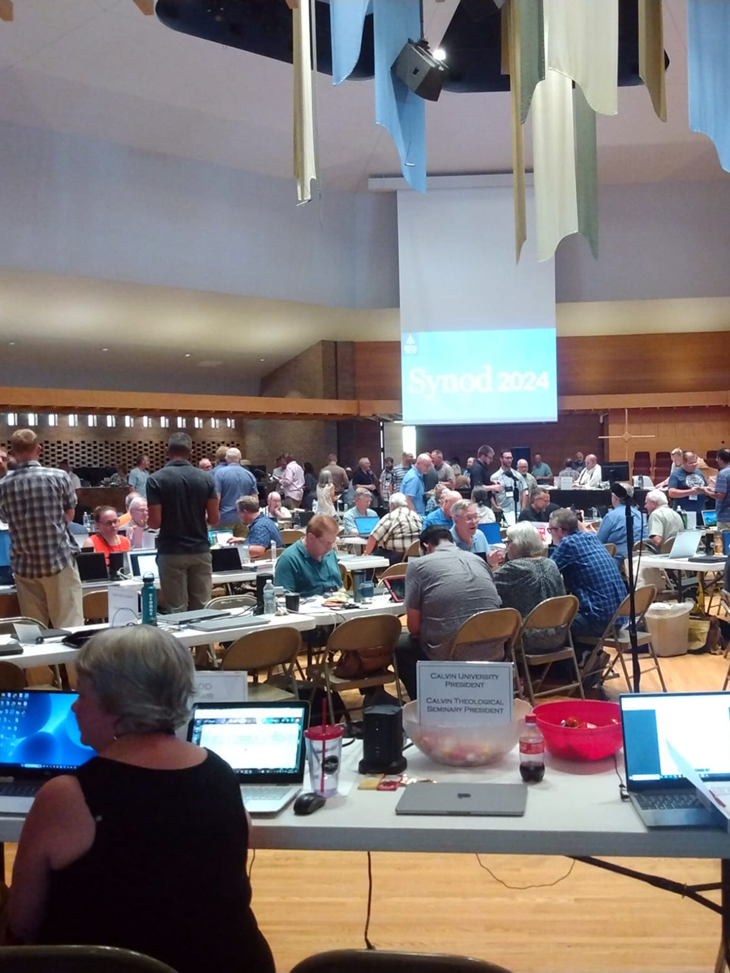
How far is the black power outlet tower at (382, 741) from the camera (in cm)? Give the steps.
Edges: (384, 701), (384, 774)
Actual size ≈ 20.5 cm
Apparent size = 774 − 701 = 73 px
Focal length ≈ 910 px
Distance from the camera = focal length × actual size / apparent size = 910 × 20.5 / 73 = 255.5 cm
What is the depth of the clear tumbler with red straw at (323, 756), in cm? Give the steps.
Edges: (325, 723), (325, 798)
Actual size ≈ 20.1 cm
Apparent size = 798 − 723 = 75 px
Distance from the camera = focal length × actual size / apparent size = 910 × 20.1 / 75 = 243.9 cm
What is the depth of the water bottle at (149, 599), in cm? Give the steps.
Edges: (148, 573), (148, 625)
Actual size ≈ 25.4 cm
Apparent size = 625 − 573 = 52 px
Distance from the camera = focal length × actual size / apparent size = 910 × 25.4 / 52 = 444.5 cm
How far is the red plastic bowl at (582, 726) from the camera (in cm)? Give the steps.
Edges: (537, 728), (621, 728)
Actual size ≈ 24.0 cm
Apparent size = 621 − 537 = 84 px
Distance from the camera = focal length × actual size / apparent size = 910 × 24.0 / 84 = 260.0 cm
